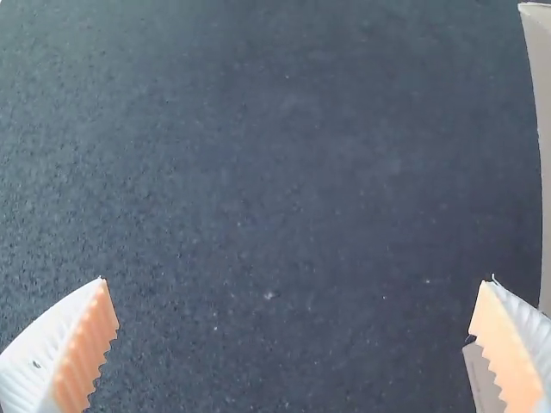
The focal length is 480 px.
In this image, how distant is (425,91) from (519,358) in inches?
10.86

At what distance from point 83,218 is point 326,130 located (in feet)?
0.572

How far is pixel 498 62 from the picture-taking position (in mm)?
355

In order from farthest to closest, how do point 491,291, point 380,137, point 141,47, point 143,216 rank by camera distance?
point 141,47 > point 380,137 > point 143,216 > point 491,291

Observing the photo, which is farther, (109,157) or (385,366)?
(109,157)

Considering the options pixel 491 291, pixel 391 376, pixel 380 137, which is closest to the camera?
pixel 491 291

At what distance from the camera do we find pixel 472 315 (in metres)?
0.263

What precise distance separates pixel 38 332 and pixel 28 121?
0.290m

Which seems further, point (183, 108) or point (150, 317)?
point (183, 108)

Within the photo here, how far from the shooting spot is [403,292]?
270 mm

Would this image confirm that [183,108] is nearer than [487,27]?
Yes

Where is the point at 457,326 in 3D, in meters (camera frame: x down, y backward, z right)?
(0.066, -0.261, 0.095)

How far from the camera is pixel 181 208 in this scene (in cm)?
28.9

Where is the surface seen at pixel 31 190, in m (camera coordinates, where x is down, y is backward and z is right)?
(-0.018, -0.292, -0.192)

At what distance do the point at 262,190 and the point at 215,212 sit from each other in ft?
0.106

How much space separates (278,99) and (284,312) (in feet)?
0.494

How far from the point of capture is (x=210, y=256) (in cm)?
27.7

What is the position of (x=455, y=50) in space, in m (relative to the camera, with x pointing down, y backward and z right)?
(-0.139, -0.358, 0.133)

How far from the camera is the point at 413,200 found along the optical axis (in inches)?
11.65

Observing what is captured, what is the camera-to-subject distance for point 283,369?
0.250 metres

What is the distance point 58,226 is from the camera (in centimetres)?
28.1

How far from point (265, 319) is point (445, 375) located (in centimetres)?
11.0

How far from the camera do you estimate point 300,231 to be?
0.935ft
